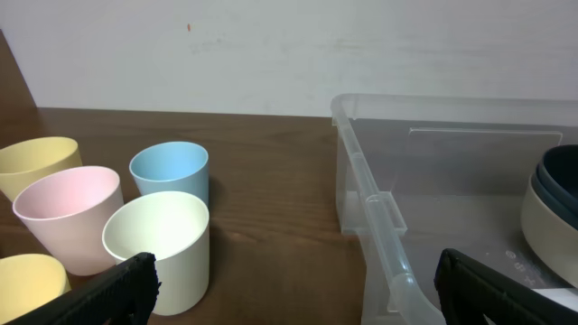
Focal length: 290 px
how far to the pale cream bowl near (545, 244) from the fingertips
(in cm) Leave out the unit. 31
